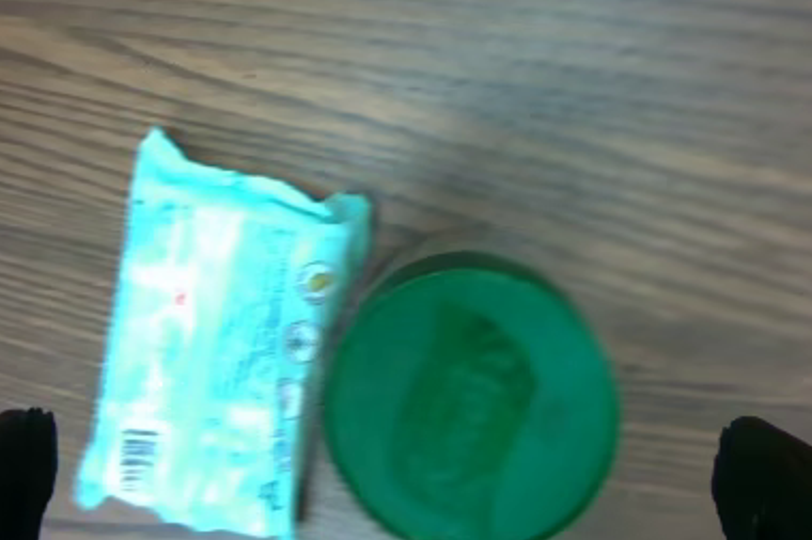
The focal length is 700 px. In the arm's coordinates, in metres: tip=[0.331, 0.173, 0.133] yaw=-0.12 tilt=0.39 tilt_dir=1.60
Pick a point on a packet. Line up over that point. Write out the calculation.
Packet: at (244, 252)
Going straight down, the gripper lands at: (403, 345)
Offset right in the image ≈ -0.052 m
Offset up in the image ≈ 0.012 m
Image right, in the arm's axes = (cos(yaw), sin(yaw)) = (cos(-0.12), sin(-0.12)) = (0.993, -0.120)
Image up, in the arm's axes = (-sin(yaw), cos(yaw)) = (0.120, 0.993)
Move = offset right * image right + offset up * image up = -0.052 * (0.993, -0.120) + 0.012 * (0.120, 0.993) = (-0.050, 0.018) m
New position = tip + move = (0.331, 0.173) + (-0.050, 0.018) = (0.281, 0.191) m
Distance to move = sqrt((-0.050)^2 + 0.018^2) = 0.053 m
Lined up before the move (within 0.02 m)? 0.053 >= 0.02, so no
